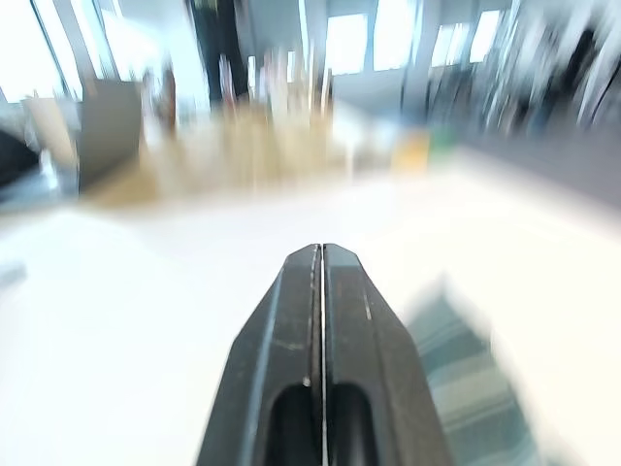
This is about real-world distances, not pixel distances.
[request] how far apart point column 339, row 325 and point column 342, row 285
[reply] Around 0.4 in.
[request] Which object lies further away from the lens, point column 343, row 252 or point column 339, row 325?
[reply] Point column 343, row 252.
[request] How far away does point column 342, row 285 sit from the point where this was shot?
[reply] Around 2.8 in.
